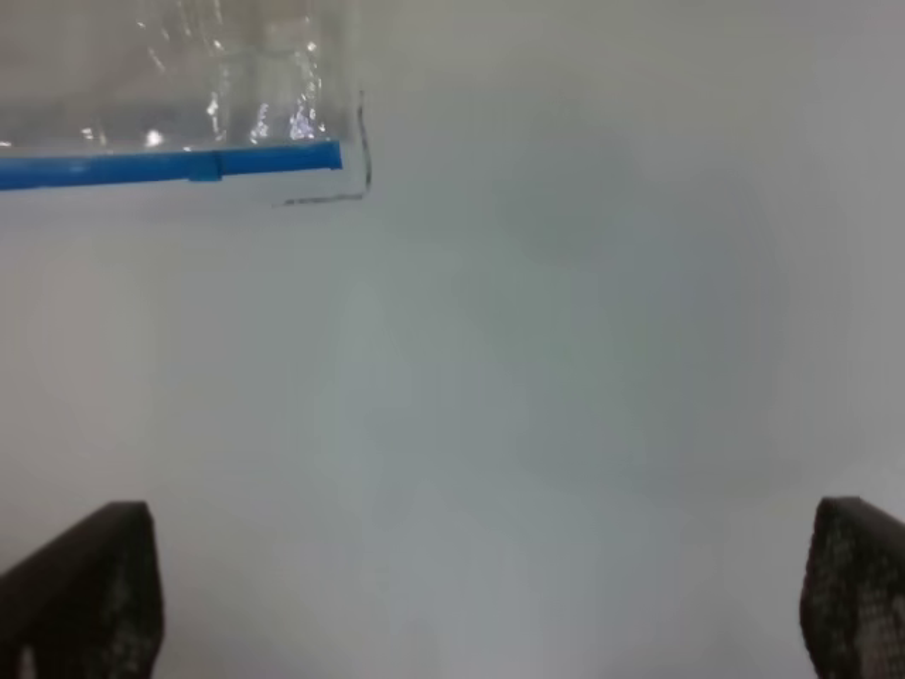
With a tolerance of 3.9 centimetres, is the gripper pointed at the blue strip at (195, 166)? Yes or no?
no

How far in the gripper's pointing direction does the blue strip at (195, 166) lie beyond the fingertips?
Roughly 24.2 centimetres.

